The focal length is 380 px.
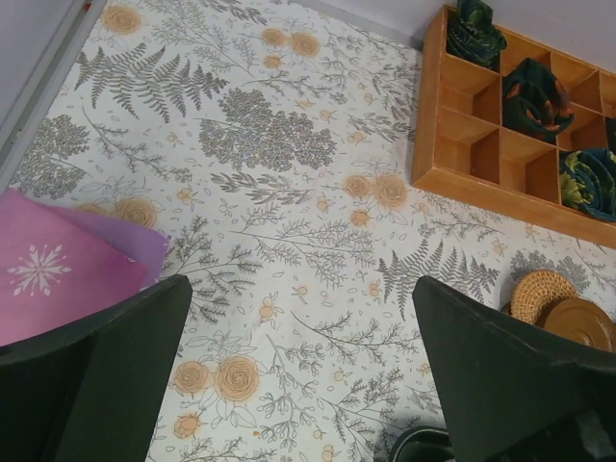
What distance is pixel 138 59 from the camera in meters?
0.410

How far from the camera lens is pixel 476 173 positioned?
1.539 ft

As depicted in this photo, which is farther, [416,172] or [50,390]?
[416,172]

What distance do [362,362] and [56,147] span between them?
36.5 cm

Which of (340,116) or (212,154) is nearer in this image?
(212,154)

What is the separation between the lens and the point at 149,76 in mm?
407

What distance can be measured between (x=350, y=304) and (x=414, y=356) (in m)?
0.085

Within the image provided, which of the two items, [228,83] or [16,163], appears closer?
[16,163]

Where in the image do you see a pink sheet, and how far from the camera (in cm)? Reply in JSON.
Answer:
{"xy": [58, 269], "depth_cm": 28.4}

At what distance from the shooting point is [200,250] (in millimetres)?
364

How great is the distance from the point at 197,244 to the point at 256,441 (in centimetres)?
18.6

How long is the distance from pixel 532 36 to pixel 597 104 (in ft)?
0.440

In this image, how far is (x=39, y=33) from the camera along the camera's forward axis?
15.24 inches

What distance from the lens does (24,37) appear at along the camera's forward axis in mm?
370

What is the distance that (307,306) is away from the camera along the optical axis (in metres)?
0.374

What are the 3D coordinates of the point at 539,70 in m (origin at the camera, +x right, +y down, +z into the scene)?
(0.287, -0.207, 0.464)

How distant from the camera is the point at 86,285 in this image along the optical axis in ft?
0.936

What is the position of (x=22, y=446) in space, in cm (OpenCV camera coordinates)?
(-5.2, 3.8, 6.7)
